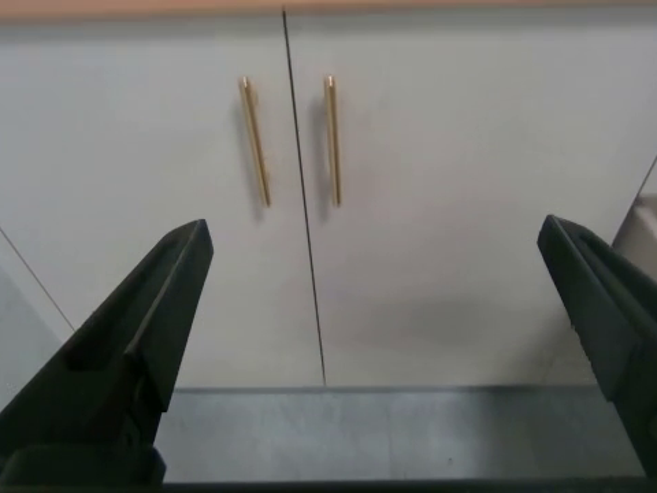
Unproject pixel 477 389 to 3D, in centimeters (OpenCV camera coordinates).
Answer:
(30.0, 28.9, 89.0)

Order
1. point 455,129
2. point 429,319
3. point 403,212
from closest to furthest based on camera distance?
point 455,129 → point 403,212 → point 429,319

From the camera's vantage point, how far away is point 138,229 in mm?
549

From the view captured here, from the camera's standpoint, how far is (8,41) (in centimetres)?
39.7

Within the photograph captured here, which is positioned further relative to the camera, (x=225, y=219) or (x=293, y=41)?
(x=225, y=219)

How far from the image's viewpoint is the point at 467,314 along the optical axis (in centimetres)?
66.0

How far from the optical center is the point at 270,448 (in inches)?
32.66

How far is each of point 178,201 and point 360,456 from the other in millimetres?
574

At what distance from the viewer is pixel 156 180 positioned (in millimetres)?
497

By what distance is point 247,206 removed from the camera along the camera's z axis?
0.523 m

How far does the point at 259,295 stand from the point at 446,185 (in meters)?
0.299

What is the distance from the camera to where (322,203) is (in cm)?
51.9

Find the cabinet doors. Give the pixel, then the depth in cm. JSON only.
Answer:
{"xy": [456, 206], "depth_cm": 52.1}

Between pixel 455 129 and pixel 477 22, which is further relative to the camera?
pixel 455 129

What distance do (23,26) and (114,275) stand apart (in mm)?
316

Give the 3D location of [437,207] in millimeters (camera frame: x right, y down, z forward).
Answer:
(128, -47, 522)

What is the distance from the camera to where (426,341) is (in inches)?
27.98

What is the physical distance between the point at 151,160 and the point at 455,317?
46.6 centimetres
